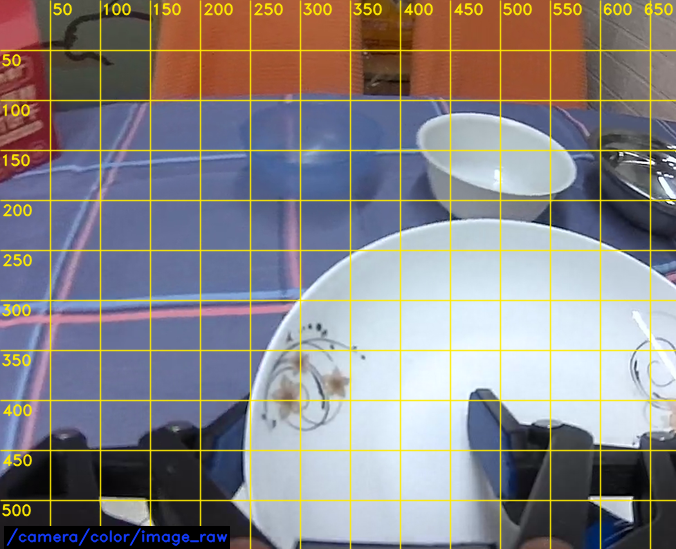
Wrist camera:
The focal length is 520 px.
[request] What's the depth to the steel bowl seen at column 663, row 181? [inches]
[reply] The distance from the camera to the steel bowl seen at column 663, row 181 comes out to 15.3 inches.
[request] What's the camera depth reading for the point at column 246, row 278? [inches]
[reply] Relative to the camera, the point at column 246, row 278 sits at a depth of 12.0 inches.
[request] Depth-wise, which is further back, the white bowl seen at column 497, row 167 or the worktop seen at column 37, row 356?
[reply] Given the white bowl seen at column 497, row 167 and the worktop seen at column 37, row 356, the farther one from the lens is the white bowl.
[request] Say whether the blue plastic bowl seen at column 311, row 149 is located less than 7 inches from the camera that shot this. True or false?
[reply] false
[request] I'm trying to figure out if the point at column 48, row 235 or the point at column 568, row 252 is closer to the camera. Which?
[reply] Comparing how far the point at column 48, row 235 and the point at column 568, row 252 are from the camera, the nearer is the point at column 568, row 252.
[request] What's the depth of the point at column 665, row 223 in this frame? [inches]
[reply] The distance between the lens and the point at column 665, row 223 is 13.2 inches.
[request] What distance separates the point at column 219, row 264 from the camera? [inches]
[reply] The distance from the camera to the point at column 219, row 264 is 12.3 inches.
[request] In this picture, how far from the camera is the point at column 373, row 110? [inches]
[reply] The distance from the camera to the point at column 373, row 110 comes out to 18.9 inches.
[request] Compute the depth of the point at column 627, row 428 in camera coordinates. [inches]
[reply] In this image, the depth of the point at column 627, row 428 is roughly 5.7 inches.
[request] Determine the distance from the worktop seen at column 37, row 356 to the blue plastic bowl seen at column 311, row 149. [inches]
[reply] The distance from the worktop seen at column 37, row 356 to the blue plastic bowl seen at column 311, row 149 is 10.3 inches.
